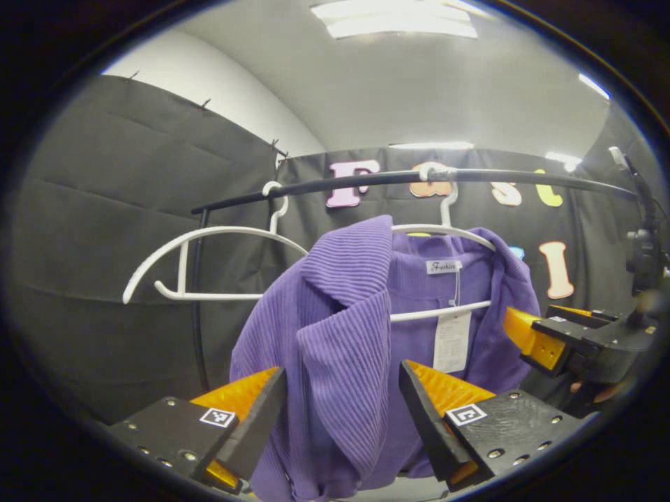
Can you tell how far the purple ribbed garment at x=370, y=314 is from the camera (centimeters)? Maybe 13 cm.
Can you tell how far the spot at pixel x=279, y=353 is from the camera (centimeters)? Maybe 15 cm.
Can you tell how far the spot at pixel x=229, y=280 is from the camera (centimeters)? Maybe 99 cm.
